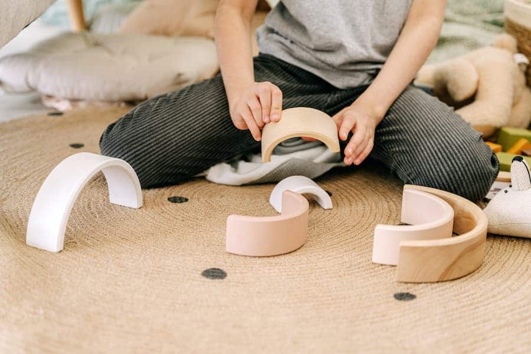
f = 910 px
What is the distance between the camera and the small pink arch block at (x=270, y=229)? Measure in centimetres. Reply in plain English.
About 108.9 cm from the camera.
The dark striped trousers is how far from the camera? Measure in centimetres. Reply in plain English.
The camera is 135.1 cm from the dark striped trousers.
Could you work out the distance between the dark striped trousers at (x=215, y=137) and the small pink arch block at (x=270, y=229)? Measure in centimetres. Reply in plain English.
I get 30.0 cm.
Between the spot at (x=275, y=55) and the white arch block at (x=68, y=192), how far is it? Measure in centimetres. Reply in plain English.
Roughly 48.4 cm in a straight line.
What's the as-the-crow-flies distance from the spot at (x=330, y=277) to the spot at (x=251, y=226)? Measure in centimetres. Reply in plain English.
The distance is about 11.0 cm.
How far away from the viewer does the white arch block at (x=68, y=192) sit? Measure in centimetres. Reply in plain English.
It's 108.9 cm away.
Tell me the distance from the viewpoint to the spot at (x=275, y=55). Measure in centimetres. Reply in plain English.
Roughly 144.3 cm.
